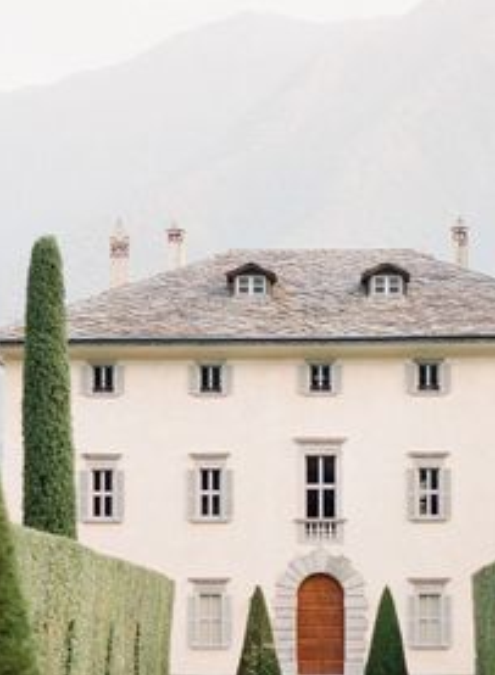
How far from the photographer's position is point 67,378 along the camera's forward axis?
3817 cm

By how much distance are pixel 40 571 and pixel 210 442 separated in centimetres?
2354

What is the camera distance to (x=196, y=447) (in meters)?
48.0

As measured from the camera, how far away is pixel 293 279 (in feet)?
168

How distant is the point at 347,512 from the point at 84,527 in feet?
22.8

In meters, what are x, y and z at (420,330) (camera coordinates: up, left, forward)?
(0.19, -4.54, 47.66)

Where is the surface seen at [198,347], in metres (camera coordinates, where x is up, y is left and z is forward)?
(-0.26, 1.28, 47.69)

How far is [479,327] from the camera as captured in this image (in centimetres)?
4762

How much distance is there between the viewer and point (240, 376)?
4815 centimetres

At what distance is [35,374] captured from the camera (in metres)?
37.6

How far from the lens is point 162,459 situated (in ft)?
157

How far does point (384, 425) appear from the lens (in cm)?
4799

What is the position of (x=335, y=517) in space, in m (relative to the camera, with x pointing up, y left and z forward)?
(-4.78, -2.32, 47.87)

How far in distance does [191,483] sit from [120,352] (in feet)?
12.9

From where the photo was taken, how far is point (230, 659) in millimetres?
46753

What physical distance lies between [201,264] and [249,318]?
4345 millimetres

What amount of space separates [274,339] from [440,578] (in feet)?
25.0

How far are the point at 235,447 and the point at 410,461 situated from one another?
4667mm
